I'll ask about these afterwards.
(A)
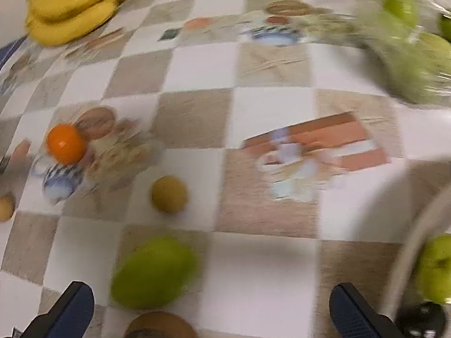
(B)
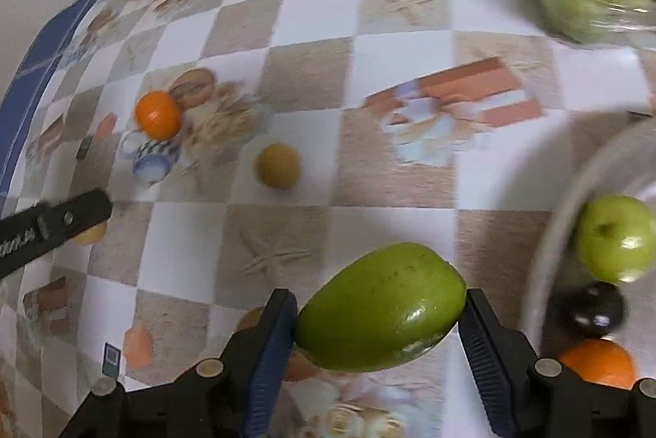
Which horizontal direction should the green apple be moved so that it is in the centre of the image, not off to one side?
Left
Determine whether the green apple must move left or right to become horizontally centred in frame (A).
Left
